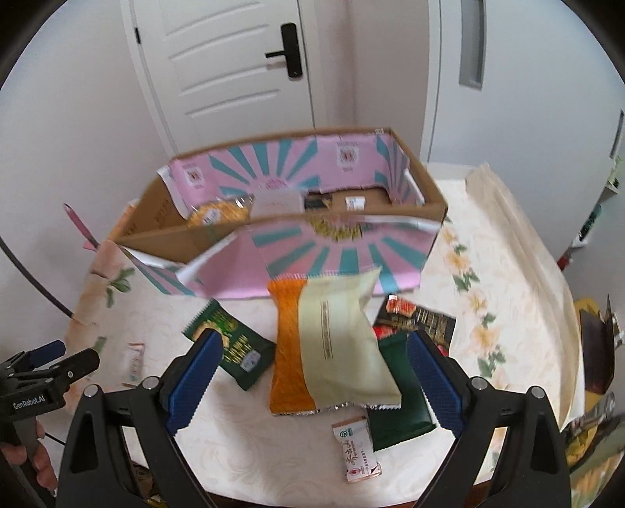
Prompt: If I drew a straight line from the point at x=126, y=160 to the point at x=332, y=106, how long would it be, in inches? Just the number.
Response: 37.9

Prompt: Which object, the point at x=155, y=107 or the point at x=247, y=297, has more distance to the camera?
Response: point at x=155, y=107

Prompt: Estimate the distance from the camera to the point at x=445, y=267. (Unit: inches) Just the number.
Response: 9.7

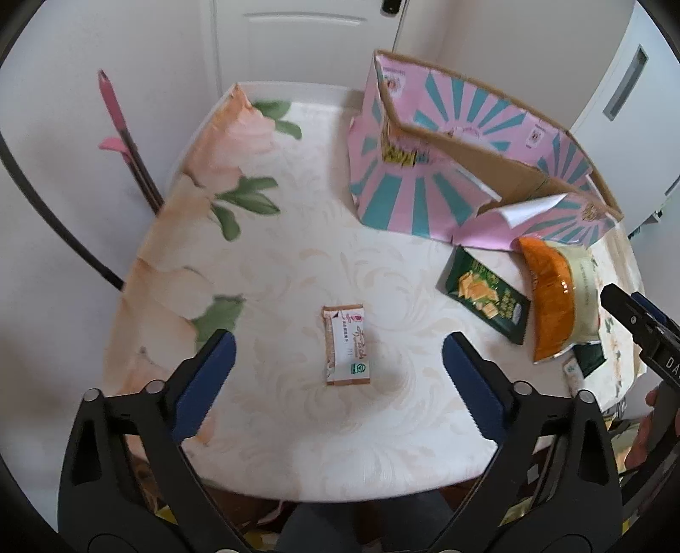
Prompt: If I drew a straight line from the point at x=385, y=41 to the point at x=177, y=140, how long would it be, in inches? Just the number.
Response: 36.0

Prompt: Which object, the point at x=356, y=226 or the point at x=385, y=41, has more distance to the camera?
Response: point at x=385, y=41

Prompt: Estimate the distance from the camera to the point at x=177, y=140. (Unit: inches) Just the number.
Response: 31.9

